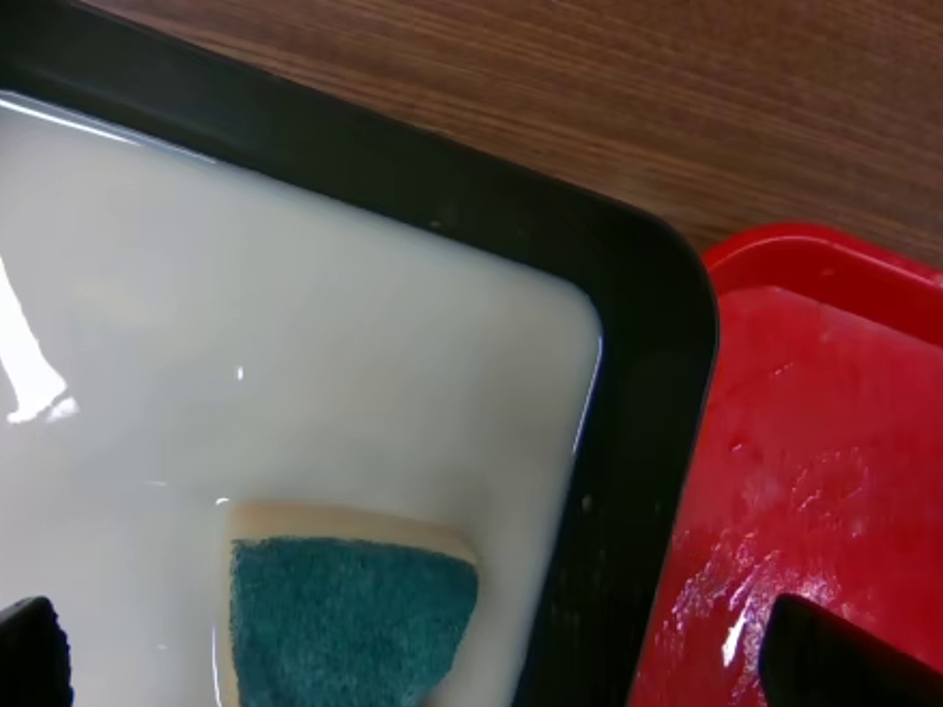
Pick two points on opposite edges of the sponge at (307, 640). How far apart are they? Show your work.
Real size: about 4.8 cm
Opposite edges: (225, 636), (457, 649)
Size in pixels = sqrt((457 - 225)^2 + (649 - 636)^2) = 232 px
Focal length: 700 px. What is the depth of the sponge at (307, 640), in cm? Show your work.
Distance = focal length * real size / size in pixels = 700 * 4.8 / 232 = 14.5 cm
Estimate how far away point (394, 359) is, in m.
0.17
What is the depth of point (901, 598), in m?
0.21
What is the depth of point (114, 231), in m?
0.16
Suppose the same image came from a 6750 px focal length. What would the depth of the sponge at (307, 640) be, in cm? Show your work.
Distance = focal length * real size / size in pixels = 6750 * 4.8 / 232 = 139.7 cm
